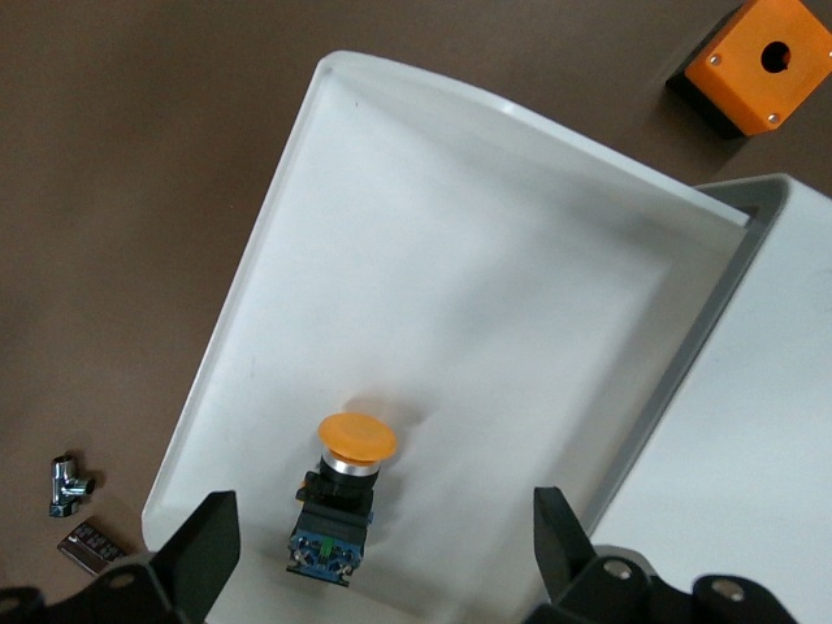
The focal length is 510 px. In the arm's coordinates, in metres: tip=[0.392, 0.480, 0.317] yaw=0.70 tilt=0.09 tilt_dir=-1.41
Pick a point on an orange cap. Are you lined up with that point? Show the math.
Orange cap: pixel (354, 436)
Where the gripper would land: (405, 392)
Gap right in the image ≈ -0.022 m
Gap up in the image ≈ -0.013 m
Image right, in the arm's axes = (cos(yaw), sin(yaw)) = (cos(0.70), sin(0.70)) = (0.765, 0.644)
Image up, in the arm's axes = (-sin(yaw), cos(yaw)) = (-0.644, 0.765)
Move = gap right * image right + gap up * image up = -0.022 * (0.765, 0.644) + (-0.013) * (-0.644, 0.765) = (-0.008, -0.024) m
Target = tip + move = (0.392, 0.480) + (-0.008, -0.024) = (0.384, 0.456) m
Length of the move = sqrt((-0.008)^2 + (-0.024)^2) = 0.025 m
Lined up (within 0.02 m)? 0.025 >= 0.02, so no
